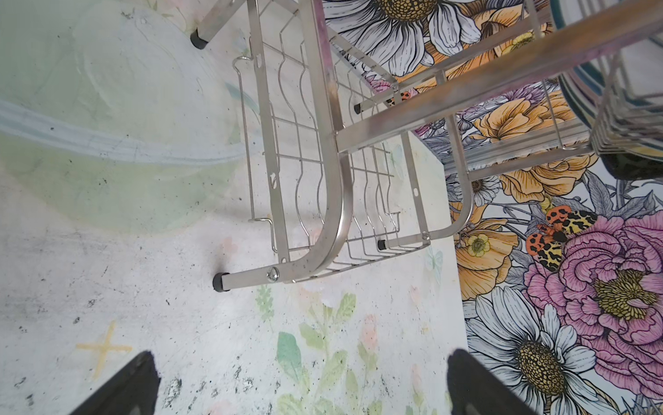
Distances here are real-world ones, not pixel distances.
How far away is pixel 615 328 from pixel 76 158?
3.153ft

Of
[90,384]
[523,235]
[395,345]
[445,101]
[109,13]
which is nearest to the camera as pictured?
[445,101]

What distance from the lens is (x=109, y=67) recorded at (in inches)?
8.60

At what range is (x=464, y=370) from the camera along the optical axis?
9.7 cm

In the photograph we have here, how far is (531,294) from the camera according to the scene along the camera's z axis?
795mm

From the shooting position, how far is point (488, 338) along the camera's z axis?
0.825m

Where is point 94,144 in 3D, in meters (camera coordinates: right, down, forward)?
(-0.172, -0.043, 0.200)

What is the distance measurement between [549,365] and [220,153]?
856 millimetres

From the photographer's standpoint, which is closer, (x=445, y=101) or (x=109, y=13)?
(x=445, y=101)

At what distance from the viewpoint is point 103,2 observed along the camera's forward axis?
22.3cm

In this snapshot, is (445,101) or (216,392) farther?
(216,392)

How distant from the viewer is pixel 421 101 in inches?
5.87

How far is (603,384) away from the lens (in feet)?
2.255

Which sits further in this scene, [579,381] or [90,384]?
[579,381]

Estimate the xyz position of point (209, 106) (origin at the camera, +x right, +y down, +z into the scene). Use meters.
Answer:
(-0.124, -0.095, 0.289)

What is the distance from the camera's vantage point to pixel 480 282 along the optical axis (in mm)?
868

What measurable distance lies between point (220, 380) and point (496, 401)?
23.1 centimetres

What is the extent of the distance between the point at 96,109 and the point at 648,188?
99.3 centimetres

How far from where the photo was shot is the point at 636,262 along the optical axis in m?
0.698

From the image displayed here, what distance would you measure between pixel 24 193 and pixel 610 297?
38.46 inches

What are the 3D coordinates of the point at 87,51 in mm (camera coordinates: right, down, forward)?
(-185, -111, 208)

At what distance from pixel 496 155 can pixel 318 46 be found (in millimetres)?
856

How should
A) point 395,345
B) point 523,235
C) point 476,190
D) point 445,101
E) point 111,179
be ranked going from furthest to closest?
point 476,190 → point 523,235 → point 395,345 → point 111,179 → point 445,101
